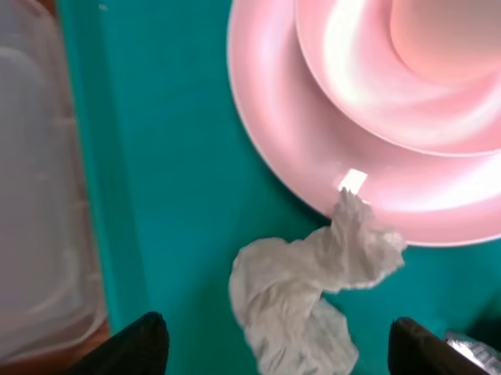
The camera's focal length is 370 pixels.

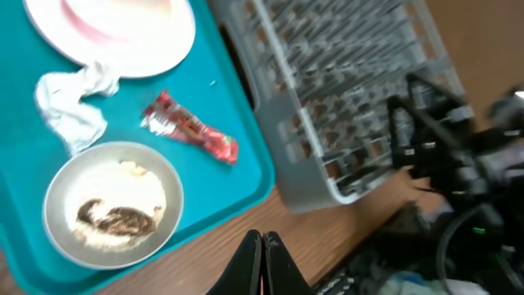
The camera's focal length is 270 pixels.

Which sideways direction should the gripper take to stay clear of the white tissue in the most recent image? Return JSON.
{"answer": "right"}
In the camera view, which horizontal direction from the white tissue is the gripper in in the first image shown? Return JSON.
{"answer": "left"}
